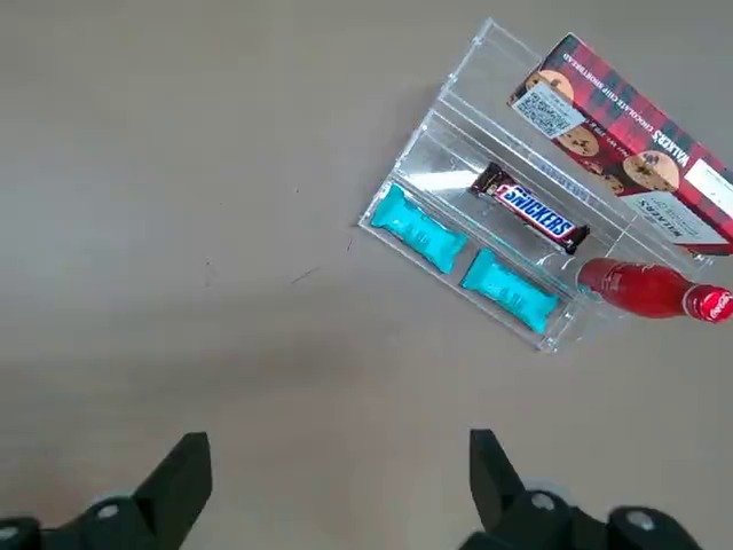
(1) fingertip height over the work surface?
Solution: about 44.2cm
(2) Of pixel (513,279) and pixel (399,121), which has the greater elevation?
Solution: pixel (513,279)
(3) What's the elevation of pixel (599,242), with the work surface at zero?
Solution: about 8.2cm
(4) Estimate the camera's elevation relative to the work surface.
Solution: about 59.1cm
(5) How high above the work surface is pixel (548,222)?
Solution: about 9.8cm
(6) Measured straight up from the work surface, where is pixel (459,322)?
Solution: about 0.0cm
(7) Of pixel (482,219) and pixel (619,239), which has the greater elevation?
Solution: pixel (619,239)
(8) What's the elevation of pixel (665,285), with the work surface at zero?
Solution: about 21.1cm
